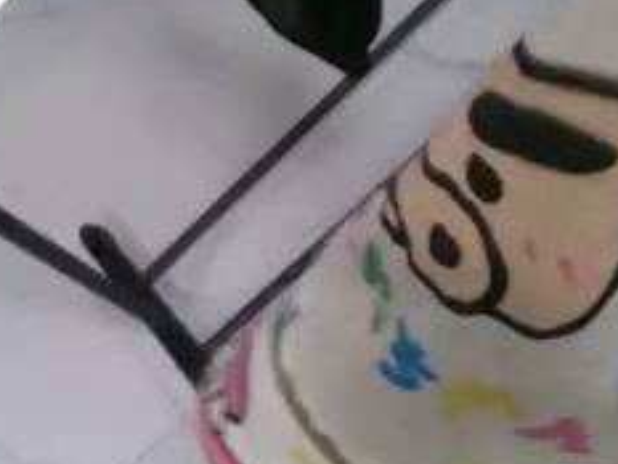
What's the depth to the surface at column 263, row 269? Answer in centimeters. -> 116.4
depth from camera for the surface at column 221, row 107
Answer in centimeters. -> 128.2
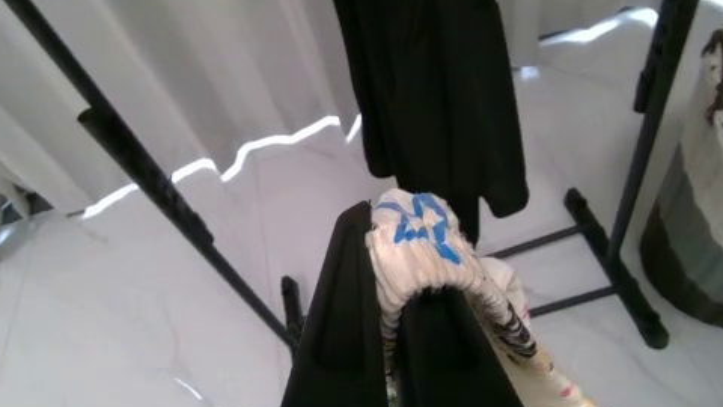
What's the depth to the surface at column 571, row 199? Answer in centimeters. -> 118.9
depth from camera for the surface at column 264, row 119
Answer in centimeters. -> 153.9
